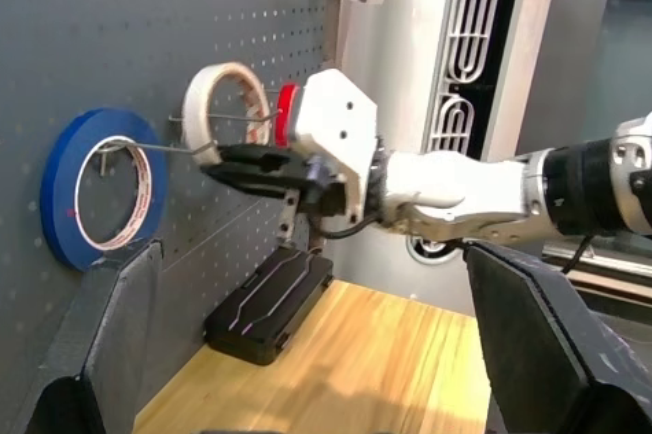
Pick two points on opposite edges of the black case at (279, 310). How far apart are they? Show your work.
Actual size: about 8.5 cm
Endpoints: (243, 283), (299, 326)
Size in the image = sqrt((299 - 243)^2 + (326 - 283)^2) = 71 px
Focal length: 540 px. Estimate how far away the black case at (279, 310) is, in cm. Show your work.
Distance = focal length * actual size / size in the image = 540 * 8.5 / 71 = 64.6 cm
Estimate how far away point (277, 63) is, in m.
0.610
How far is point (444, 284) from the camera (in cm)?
100.4
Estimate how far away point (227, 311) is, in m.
0.589
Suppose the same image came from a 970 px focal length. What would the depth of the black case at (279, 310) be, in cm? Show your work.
Distance = focal length * actual size / size in the image = 970 * 8.5 / 71 = 116.1 cm
